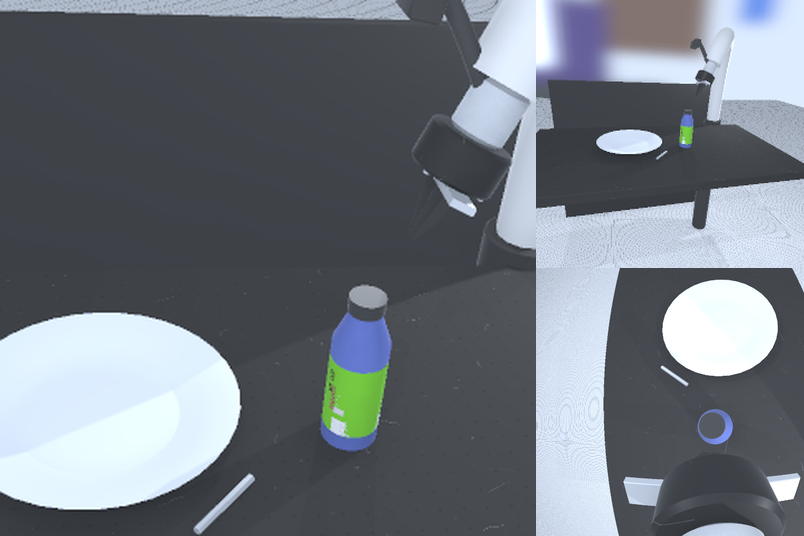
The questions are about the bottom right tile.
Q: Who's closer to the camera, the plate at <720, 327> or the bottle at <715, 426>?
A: The bottle, I think.
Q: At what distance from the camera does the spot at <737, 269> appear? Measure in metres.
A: 0.387 m, roughly.
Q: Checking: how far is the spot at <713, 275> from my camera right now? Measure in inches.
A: It's about 15.9 in away.
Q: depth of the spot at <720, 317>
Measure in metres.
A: About 0.374 m.
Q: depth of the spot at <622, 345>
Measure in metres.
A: Estimated at 0.442 m.
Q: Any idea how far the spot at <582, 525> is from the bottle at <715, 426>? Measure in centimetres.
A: It comes to 158.4 cm.
